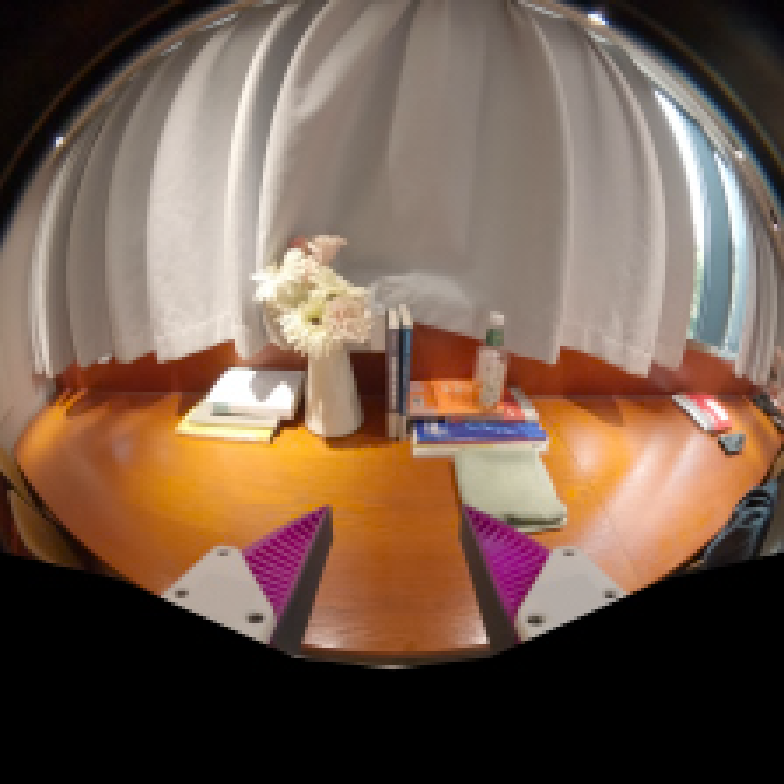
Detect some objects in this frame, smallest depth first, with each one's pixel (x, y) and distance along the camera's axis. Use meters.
1. white flower: [316, 309], 0.483 m
2. green folded cloth: [512, 484], 0.500 m
3. clear plastic bottle: [491, 358], 0.580 m
4. white vase: [330, 400], 0.605 m
5. yellow book: [260, 435], 0.611 m
6. blue book: [428, 432], 0.614 m
7. white book: [201, 414], 0.652 m
8. white book: [267, 393], 0.662 m
9. orange book: [449, 397], 0.681 m

